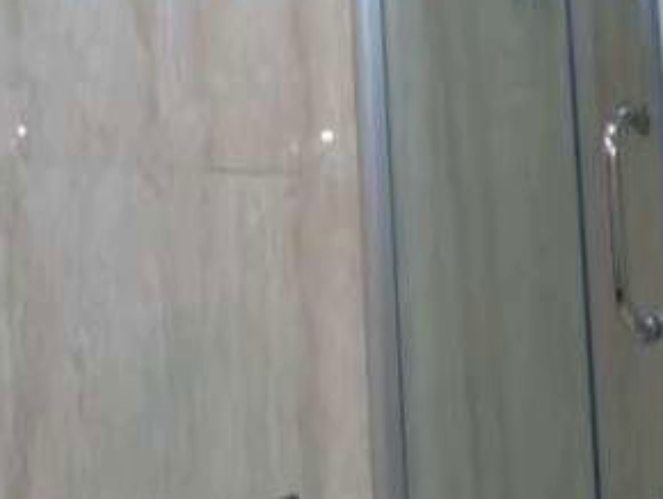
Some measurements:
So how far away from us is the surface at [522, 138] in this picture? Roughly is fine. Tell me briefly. Roughly 0.74 m.
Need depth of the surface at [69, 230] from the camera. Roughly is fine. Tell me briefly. About 0.86 m from the camera.
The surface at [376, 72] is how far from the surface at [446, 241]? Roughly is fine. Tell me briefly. Around 0.19 m.
